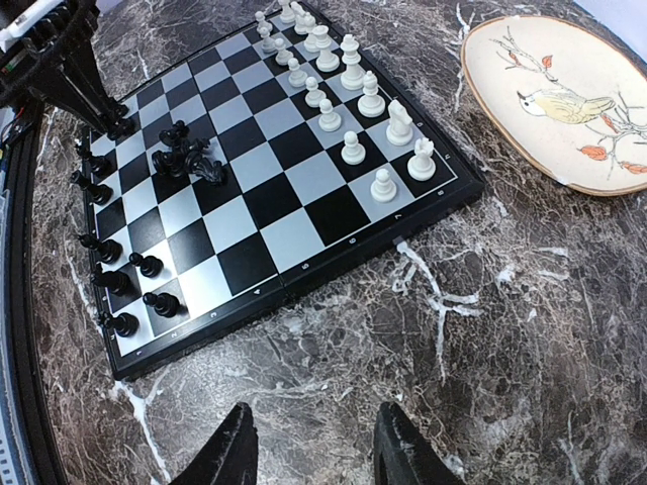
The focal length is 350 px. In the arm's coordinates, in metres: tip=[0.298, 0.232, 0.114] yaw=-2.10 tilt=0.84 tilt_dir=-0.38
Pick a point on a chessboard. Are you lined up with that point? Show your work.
Chessboard: at (246, 245)
Going straight down, the gripper lands at: (346, 397)
Gap right in the image ≈ -0.060 m
Gap up in the image ≈ 0.095 m
Image right, in the arm's axes = (cos(yaw), sin(yaw)) = (cos(-2.10), sin(-2.10)) = (-0.505, -0.863)
Image up, in the arm's axes = (-sin(yaw), cos(yaw)) = (0.863, -0.505)
Move = gap right * image right + gap up * image up = -0.060 * (-0.505, -0.863) + 0.095 * (0.863, -0.505) = (0.112, 0.004) m
Target = tip + move = (0.298, 0.232) + (0.112, 0.004) = (0.410, 0.236) m
Distance to move = sqrt(0.112^2 + 0.004^2) = 0.112 m
Lined up (within 0.02 m)? 0.112 >= 0.02, so no
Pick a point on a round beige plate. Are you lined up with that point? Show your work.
Round beige plate: at (564, 96)
Going straight down, the gripper lands at: (346, 397)
Gap right in the image ≈ 0.197 m
Gap up in the image ≈ 0.207 m
Image right, in the arm's axes = (cos(yaw), sin(yaw)) = (cos(-2.10), sin(-2.10)) = (-0.505, -0.863)
Image up, in the arm's axes = (-sin(yaw), cos(yaw)) = (0.863, -0.505)
Move = gap right * image right + gap up * image up = 0.197 * (-0.505, -0.863) + 0.207 * (0.863, -0.505) = (0.079, -0.275) m
Target = tip + move = (0.298, 0.232) + (0.079, -0.275) = (0.377, -0.043) m
Distance to move = sqrt(0.079^2 + (-0.275)^2) = 0.286 m
Lined up (within 0.02 m)? 0.286 >= 0.02, so no
